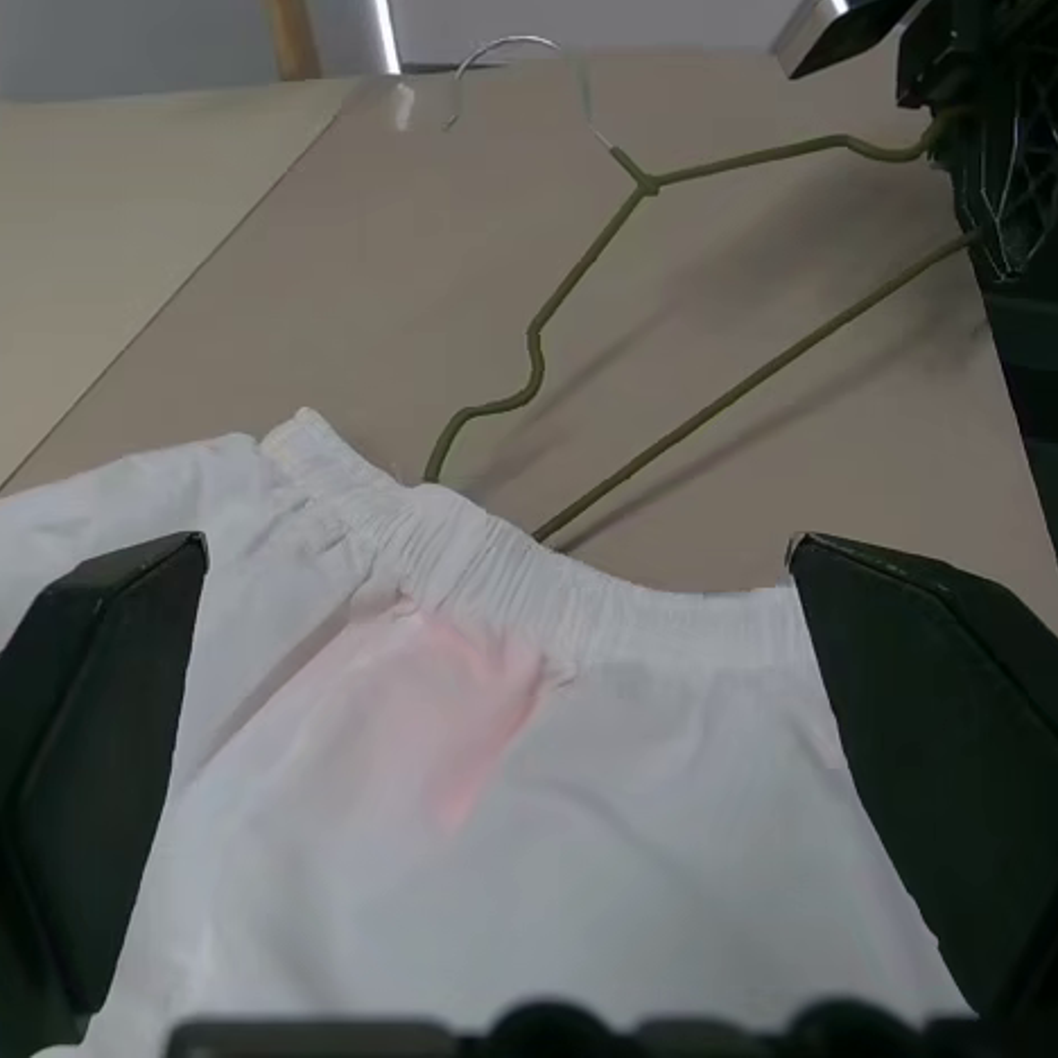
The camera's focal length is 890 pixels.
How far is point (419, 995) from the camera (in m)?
0.189
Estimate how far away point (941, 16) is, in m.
0.298
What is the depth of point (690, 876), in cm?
19.9
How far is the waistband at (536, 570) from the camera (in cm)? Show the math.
Actual size ≈ 17.8 cm
Endpoints: (291, 483), (802, 666)
Size in the image = √((802 − 291)² + (666 − 483)²) = 543 px
Distance = focal length × actual size / size in the image = 890 × 17.8 / 543 = 29.2 cm
